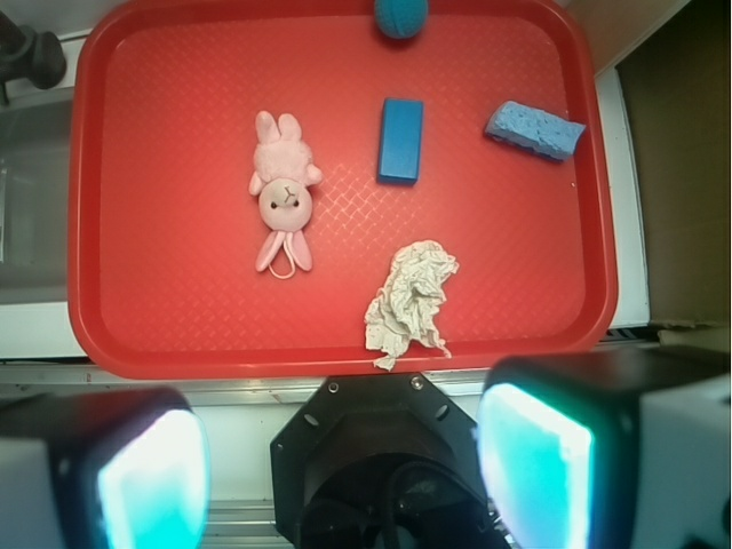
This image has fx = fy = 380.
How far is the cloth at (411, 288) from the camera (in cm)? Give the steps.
Physical span ≈ 7.7 cm
Opposite edges: (407, 351), (415, 241)
Apparent span = sqrt((415 - 407)^2 + (351 - 241)^2) = 110 px
Depth = focal length * physical span / apparent span = 380 * 7.7 / 110 = 26.6 cm
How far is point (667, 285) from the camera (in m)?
0.279
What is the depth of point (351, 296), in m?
0.280
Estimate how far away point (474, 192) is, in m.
0.286
